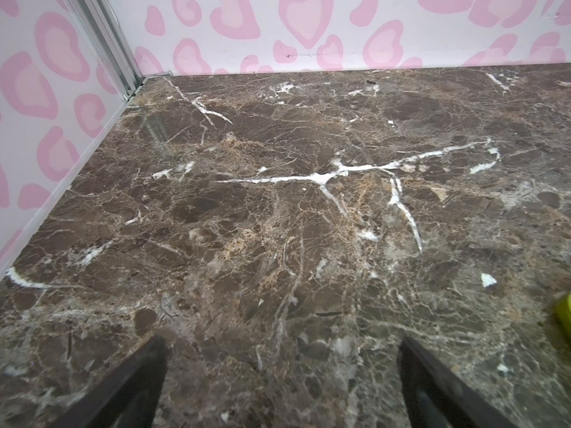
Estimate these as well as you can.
real distance pixel 182,366 to pixel 379,391 (centimetres): 11.7
distance between pixel 84,356 and pixel 201,344 (centimetres): 7.6
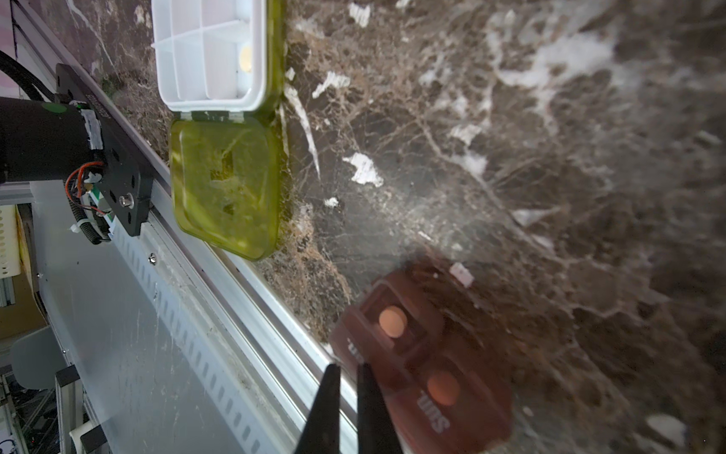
real distance pixel 416,260 to pixel 412,197 (centimetres): 2.4
distance between pixel 627,134 and pixel 209,42 (centimetres): 16.3
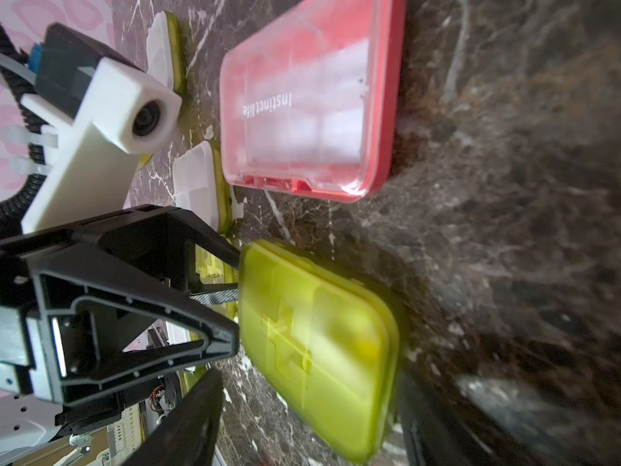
real distance pixel 481,175 to pixel 418,253 (centimetres): 3.1
distance between pixel 568,218 and pixel 272,394 (centimetres): 19.1
